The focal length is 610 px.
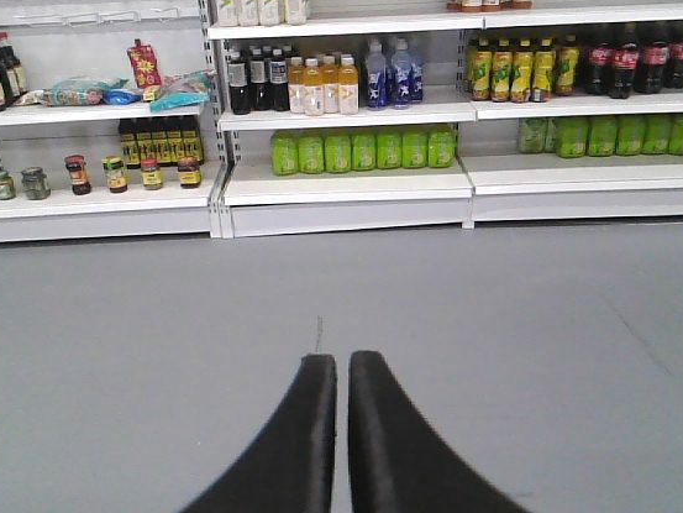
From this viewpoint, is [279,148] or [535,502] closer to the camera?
[535,502]

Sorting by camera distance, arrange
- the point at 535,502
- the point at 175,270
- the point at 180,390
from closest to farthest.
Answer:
1. the point at 535,502
2. the point at 180,390
3. the point at 175,270

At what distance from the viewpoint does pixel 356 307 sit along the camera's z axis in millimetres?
1841

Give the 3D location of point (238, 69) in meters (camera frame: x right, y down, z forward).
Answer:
(-0.356, -0.648, 2.116)

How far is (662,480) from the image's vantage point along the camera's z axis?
1.260m

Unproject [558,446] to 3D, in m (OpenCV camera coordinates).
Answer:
(0.469, 0.412, 1.344)

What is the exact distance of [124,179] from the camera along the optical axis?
225.5 cm

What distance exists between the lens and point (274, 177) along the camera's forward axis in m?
2.344

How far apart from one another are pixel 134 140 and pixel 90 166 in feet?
0.758

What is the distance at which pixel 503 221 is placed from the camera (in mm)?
2297

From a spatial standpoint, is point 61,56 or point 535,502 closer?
point 535,502

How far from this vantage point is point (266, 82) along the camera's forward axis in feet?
7.126

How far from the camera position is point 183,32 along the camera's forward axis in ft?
7.567

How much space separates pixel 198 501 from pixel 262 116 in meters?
2.169

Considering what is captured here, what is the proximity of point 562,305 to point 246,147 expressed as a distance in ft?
4.398

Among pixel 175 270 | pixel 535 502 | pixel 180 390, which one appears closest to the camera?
pixel 535 502

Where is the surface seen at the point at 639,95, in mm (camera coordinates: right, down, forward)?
(1053, -570, 2184)

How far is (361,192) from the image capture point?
7.174ft

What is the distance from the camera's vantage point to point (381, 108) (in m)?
2.173

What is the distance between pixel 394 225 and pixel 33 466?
137.9 cm

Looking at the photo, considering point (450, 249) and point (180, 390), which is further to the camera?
point (450, 249)

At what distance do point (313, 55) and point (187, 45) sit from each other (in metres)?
0.511

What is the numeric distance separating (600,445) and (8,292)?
5.853ft
